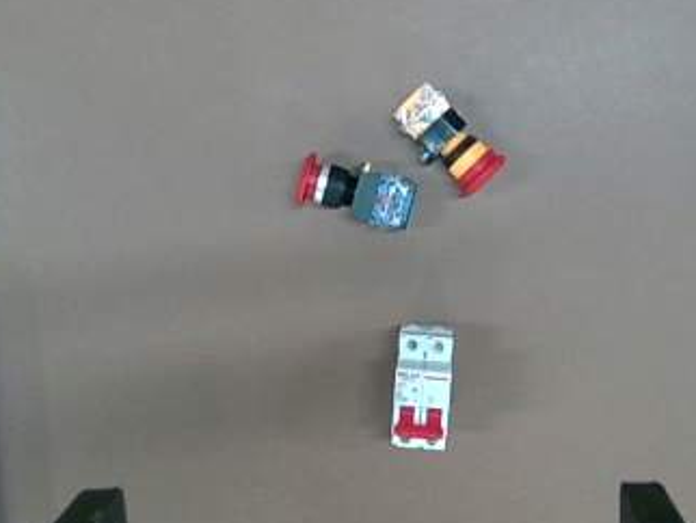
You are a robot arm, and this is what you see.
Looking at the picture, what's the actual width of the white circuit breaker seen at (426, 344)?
0.034 m
